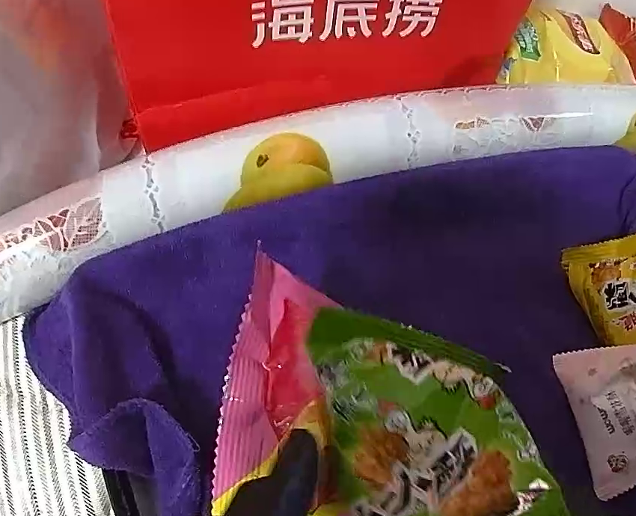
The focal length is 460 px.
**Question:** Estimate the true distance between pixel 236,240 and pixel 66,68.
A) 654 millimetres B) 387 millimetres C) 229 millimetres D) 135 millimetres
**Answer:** D

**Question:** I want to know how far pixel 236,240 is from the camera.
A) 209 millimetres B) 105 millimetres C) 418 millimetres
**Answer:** A

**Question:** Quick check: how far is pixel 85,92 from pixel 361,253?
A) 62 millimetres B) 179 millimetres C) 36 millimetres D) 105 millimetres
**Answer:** B

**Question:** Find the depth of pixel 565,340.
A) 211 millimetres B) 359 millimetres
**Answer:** A

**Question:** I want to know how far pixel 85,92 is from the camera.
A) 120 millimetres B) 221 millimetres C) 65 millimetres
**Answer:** B

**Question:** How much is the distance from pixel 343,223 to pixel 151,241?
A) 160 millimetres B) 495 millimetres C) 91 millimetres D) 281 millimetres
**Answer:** C

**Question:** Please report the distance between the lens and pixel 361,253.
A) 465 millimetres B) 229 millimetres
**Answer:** B

